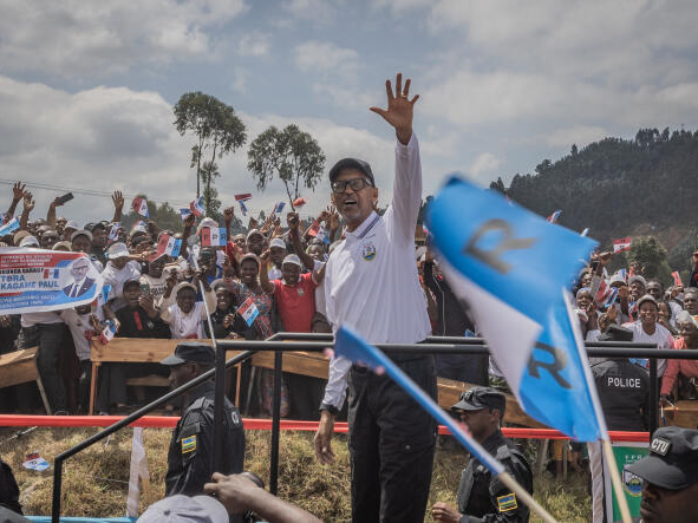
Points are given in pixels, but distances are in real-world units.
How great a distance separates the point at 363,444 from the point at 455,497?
11.4ft

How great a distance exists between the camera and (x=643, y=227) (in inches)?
2988

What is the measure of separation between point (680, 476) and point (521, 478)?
1434mm

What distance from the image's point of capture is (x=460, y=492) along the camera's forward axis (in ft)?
12.8

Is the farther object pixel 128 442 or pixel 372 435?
pixel 128 442

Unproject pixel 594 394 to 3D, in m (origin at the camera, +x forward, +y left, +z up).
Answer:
(1.54, -0.62, -0.34)

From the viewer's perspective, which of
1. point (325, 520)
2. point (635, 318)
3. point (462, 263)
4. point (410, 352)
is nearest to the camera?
point (462, 263)

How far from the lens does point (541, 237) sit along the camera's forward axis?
1.66m

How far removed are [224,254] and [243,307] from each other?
2.26 m

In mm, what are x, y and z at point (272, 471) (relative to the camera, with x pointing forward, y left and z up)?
(3239, 404, -1107)

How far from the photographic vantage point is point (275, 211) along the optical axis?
12462mm

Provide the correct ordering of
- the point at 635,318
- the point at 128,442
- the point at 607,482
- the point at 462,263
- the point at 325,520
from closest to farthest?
the point at 462,263
the point at 607,482
the point at 325,520
the point at 128,442
the point at 635,318

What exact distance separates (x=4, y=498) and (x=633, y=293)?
873cm

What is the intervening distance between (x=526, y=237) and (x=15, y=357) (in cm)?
740

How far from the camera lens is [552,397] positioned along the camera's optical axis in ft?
5.24

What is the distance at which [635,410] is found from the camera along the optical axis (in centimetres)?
599

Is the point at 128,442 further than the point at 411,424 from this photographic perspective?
Yes

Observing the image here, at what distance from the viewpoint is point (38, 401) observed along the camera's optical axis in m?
7.87

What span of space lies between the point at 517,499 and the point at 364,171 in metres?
1.97

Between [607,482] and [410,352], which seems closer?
[410,352]

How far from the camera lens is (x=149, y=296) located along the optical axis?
8039 mm

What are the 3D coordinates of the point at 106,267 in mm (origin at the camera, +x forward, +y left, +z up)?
(8523, 3335, -81)

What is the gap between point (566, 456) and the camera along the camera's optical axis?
6.35m
